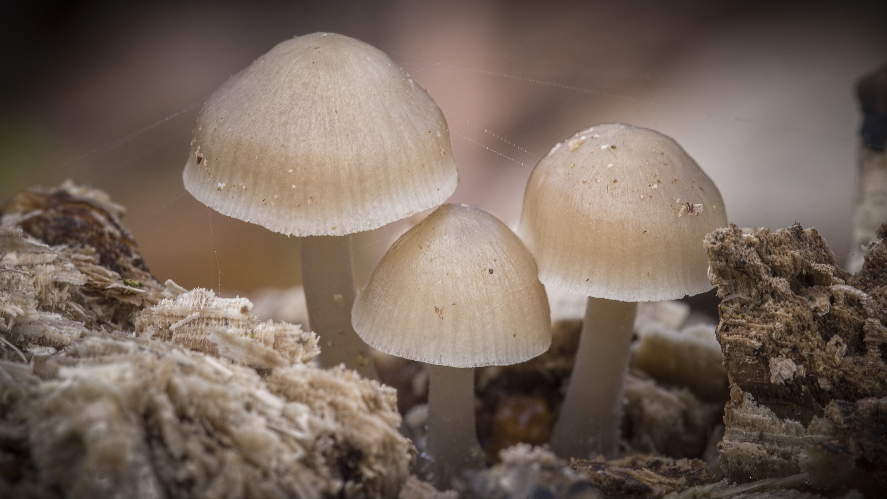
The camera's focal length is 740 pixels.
Looking at this photo, what's the depth of the mushroom at <322, 161>? Roughly is fine.
=> About 0.05 meters.
Would the mushroom at <322, 161> go between two walls 0.037 meters apart? (Y/N)
=> Y.
Tell me the distance between the camera and the mushroom stem at <596, 382>. Roughly is fine.
=> About 0.07 meters.
